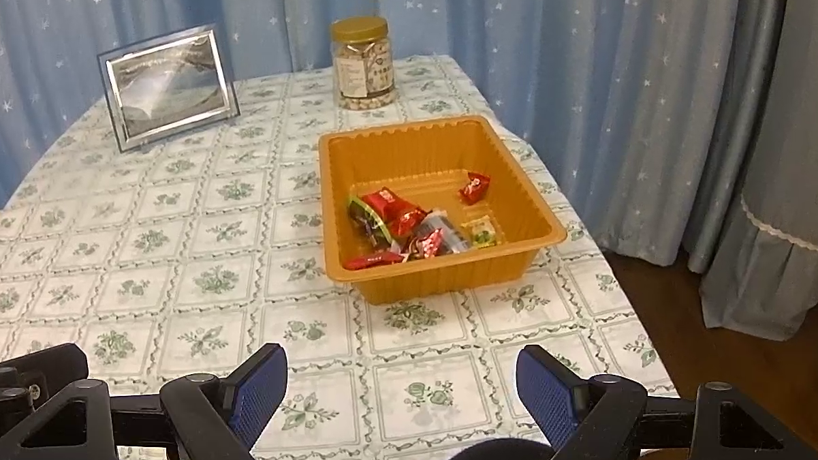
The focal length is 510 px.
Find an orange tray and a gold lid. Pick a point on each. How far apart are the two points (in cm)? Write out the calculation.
Orange tray: pixel (423, 161), depth ≈ 65.5 cm
Gold lid: pixel (359, 28), depth ≈ 77.8 cm
Offset across the image ≈ 25.6 cm
Depth offset = 77.8 − 65.5 = 12.3 cm
Total distance = √(offset across the image² + depth offset²) = √(25.6² + 12.3²) = 28.4 cm
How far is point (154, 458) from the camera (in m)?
0.329
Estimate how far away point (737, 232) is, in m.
1.243
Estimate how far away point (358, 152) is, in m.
0.636
